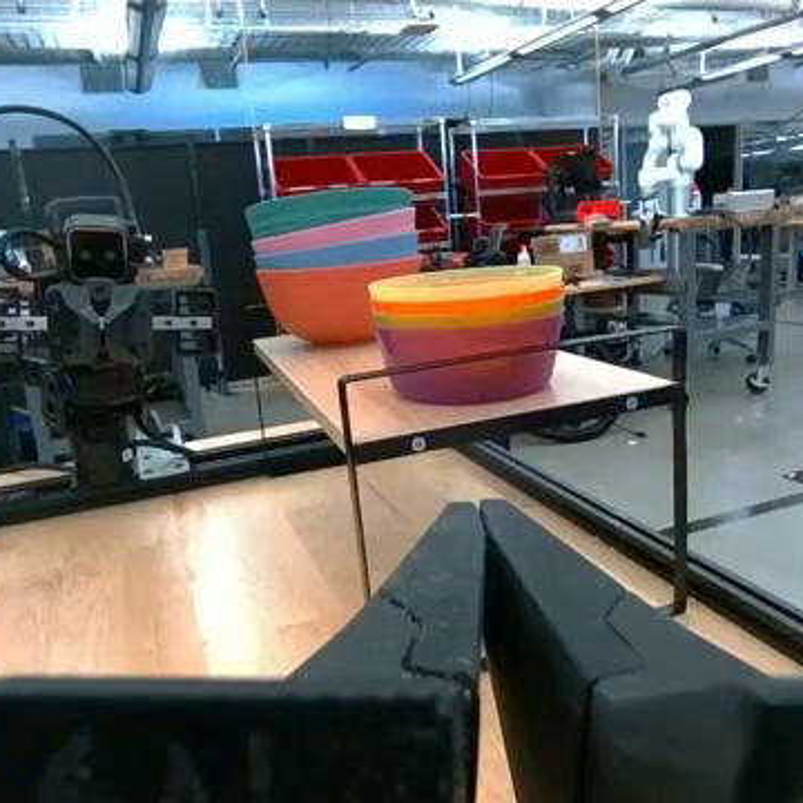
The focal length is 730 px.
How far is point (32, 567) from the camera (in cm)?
59.4
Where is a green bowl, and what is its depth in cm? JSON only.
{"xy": [282, 215], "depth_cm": 56.9}
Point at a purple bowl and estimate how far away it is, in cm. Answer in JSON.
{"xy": [505, 378], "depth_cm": 39.3}
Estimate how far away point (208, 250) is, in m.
4.030
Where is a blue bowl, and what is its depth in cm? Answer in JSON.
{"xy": [395, 246], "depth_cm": 59.9}
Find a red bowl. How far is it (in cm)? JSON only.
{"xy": [317, 300], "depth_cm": 57.8}
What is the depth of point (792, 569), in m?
2.044
